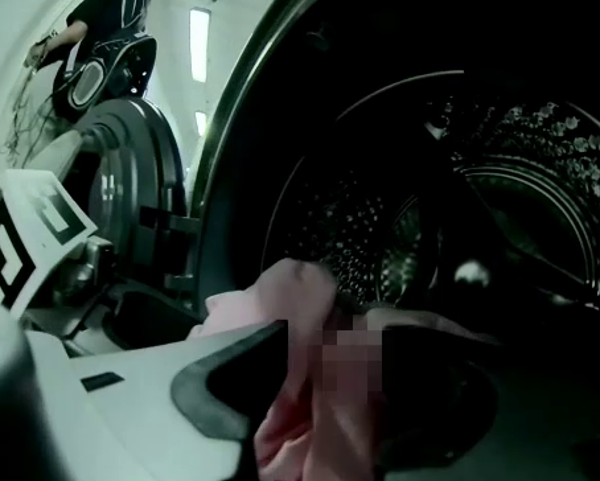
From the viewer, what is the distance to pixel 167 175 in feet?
0.821

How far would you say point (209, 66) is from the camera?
2.007 metres

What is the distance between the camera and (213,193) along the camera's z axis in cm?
20.7

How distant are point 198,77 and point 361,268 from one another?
3.141 metres

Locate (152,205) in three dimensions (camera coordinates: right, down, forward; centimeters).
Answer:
(-20.1, -4.3, 24.3)

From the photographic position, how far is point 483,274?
1.030 feet

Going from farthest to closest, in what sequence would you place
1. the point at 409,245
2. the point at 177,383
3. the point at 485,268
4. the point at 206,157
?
the point at 409,245
the point at 485,268
the point at 206,157
the point at 177,383

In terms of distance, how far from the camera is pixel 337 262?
18.87 inches

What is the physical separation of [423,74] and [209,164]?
0.257m

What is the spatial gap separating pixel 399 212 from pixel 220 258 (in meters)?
0.441

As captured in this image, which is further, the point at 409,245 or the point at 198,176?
the point at 409,245

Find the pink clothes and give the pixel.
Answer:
(296, 439)

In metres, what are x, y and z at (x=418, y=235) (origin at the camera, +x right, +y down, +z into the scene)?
(0.277, -0.008, 0.418)

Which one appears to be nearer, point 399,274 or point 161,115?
point 161,115

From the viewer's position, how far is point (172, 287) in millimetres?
255

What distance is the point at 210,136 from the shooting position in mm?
230

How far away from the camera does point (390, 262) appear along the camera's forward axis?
0.497 meters

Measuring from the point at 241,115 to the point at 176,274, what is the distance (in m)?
0.223
